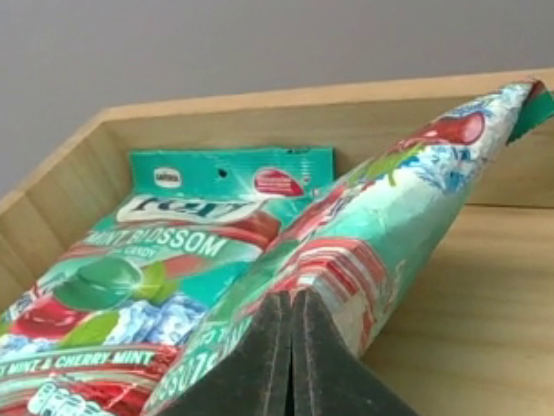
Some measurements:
> i need the depth for the surface at (396, 289)
Use inches. Leave out the unit.
6.5
> At what distance from the camera does the surface at (84, 182) appear? Use inches. Leave out the unit.
14.6
> What is the Euclidean distance between the surface at (84, 182) and the surface at (438, 164)? Use inches. Leave out the unit.
9.5
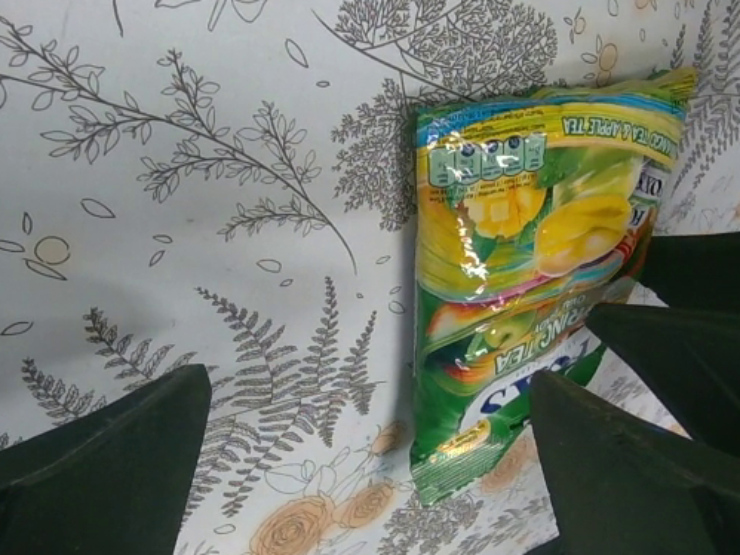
> i need the depth for the surface at (533, 506)
Use inches. Leave out the unit.
15.3
> At what distance from the camera does the surface at (641, 42) appear? Use inches. Leave out the unit.
9.1
> What is the Euclidean distance between the surface at (240, 518) and the surface at (641, 42)? Use inches. Leave out the unit.
9.5
